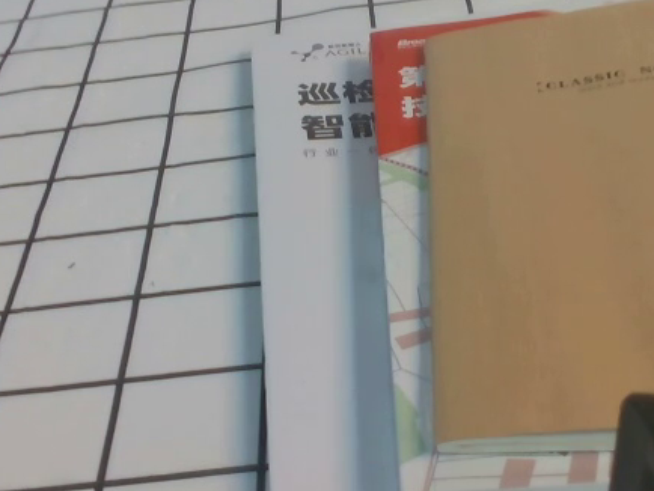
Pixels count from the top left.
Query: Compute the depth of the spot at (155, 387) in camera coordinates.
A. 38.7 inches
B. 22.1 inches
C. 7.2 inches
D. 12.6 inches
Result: D
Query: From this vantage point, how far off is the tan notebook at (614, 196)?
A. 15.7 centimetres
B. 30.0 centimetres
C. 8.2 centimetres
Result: B
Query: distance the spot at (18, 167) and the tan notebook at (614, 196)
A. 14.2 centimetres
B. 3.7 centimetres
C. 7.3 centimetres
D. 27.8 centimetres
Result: D
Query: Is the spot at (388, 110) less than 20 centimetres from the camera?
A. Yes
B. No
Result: B
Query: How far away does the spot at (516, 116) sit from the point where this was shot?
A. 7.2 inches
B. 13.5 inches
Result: B
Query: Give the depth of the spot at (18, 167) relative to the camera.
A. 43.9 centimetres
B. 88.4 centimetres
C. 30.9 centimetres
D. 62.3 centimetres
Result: A
